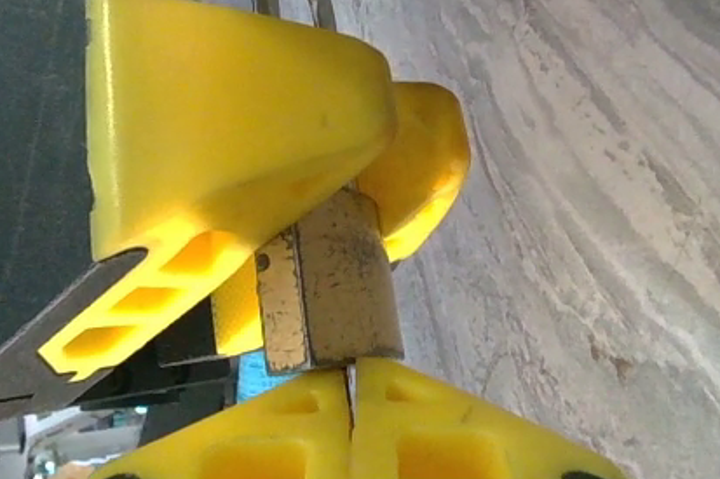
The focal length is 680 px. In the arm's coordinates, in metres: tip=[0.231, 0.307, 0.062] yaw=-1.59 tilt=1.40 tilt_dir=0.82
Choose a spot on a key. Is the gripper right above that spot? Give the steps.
Key: pixel (351, 380)
Spot straight below the gripper: (656, 384)
Offset right in the image ≈ 0.010 m, ignoring height (the point only appears left of the landing spot because of the viewpoint)
Offset up in the image ≈ 0.003 m
Image right, in the arm's axes = (cos(yaw), sin(yaw)) = (cos(-1.59), sin(-1.59)) = (-0.019, -1.000)
Image up, in the arm's axes = (-sin(yaw), cos(yaw)) = (1.000, -0.019)
Move = offset right · image right + offset up · image up = 0.010 · (-0.019, -1.000) + 0.003 · (1.000, -0.019) = (0.003, -0.010) m
Target = tip + move = (0.231, 0.307) + (0.003, -0.010) = (0.234, 0.297) m
Length of the move = √(0.003² + (-0.010)²) = 0.010 m
Lined up (within 0.02 m)? 0.010 < 0.02, so yes
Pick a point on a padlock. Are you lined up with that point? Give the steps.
Padlock: pixel (339, 286)
Spot straight below the gripper: (656, 384)
Offset right in the image ≈ 0.006 m, ignoring height (the point only appears left of the landing spot because of the viewpoint)
Offset up in the image ≈ 0.015 m
Image right, in the arm's axes = (cos(yaw), sin(yaw)) = (cos(-1.59), sin(-1.59)) = (-0.019, -1.000)
Image up, in the arm's axes = (-sin(yaw), cos(yaw)) = (1.000, -0.019)
Move = offset right · image right + offset up · image up = 0.006 · (-0.019, -1.000) + 0.015 · (1.000, -0.019) = (0.015, -0.006) m
Target = tip + move = (0.231, 0.307) + (0.015, -0.006) = (0.246, 0.301) m
Length of the move = √(0.015² + (-0.006)²) = 0.016 m
Lined up (within 0.02 m)? 0.016 < 0.02, so yes
